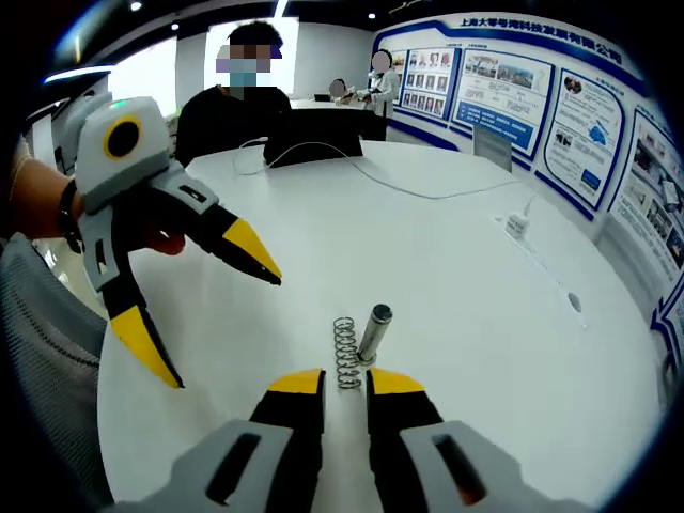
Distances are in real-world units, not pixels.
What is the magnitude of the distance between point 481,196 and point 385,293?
1.288ft

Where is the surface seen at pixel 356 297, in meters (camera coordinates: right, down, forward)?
(0.009, 0.029, 0.195)

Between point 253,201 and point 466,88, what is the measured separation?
9.120 feet

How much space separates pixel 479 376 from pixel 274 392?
158mm

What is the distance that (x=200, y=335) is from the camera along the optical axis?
5.84 inches

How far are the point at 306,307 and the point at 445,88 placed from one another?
313.1 centimetres

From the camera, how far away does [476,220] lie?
32.9cm

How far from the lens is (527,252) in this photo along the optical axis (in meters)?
0.285

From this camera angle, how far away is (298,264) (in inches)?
8.58

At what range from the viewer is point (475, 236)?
0.292 meters

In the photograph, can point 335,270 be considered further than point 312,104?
No

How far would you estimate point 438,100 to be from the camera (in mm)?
2167

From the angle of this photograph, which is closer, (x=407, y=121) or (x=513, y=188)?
(x=513, y=188)

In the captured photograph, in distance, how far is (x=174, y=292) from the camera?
0.173 meters

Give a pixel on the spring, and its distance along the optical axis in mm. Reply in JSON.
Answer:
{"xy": [345, 352], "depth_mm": 156}

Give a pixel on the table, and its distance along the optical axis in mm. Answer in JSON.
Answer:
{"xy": [450, 247], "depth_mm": 264}

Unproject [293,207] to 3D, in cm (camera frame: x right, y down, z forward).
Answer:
(-7.2, -7.7, 29.5)

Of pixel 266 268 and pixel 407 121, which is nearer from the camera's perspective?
pixel 266 268

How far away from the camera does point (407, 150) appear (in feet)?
2.032
